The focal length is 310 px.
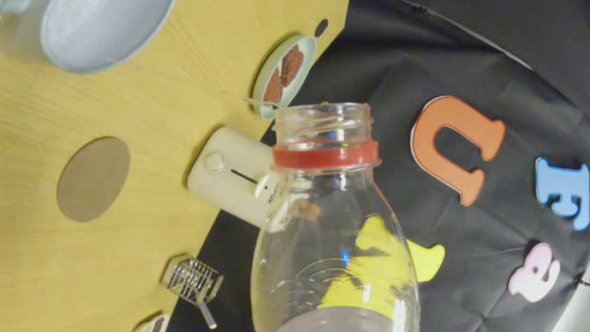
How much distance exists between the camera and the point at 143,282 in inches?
19.47

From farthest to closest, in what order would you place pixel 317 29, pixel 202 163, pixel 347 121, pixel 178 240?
pixel 317 29 > pixel 178 240 > pixel 202 163 > pixel 347 121

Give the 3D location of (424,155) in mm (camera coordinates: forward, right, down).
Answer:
(855, 376, -45)

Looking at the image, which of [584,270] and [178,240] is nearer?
[178,240]

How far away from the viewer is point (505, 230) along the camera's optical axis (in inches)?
33.21

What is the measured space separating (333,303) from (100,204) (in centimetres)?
34.5

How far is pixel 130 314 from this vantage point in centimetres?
46.7

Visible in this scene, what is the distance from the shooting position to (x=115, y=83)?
0.849 ft

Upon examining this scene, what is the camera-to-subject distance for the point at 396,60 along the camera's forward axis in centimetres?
88.6

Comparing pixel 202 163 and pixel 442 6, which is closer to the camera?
pixel 202 163

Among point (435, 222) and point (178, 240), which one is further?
point (435, 222)

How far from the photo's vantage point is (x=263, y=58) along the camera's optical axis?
55.3 centimetres

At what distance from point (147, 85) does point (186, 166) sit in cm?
22.4

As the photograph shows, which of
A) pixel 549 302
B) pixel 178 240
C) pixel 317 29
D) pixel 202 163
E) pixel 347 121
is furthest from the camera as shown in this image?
pixel 549 302

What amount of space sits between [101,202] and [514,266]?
3.862 ft

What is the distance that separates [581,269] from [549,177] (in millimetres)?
528

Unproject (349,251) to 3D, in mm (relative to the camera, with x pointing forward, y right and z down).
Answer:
(82, 15, 27)

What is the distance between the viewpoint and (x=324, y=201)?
0.290ft

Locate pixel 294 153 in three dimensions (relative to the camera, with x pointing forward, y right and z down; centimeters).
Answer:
(9.0, 0.0, -0.4)

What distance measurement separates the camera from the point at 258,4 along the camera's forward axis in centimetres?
41.1

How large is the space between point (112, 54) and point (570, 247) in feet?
4.822

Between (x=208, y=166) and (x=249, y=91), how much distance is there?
20.1 cm

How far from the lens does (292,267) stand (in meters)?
0.086
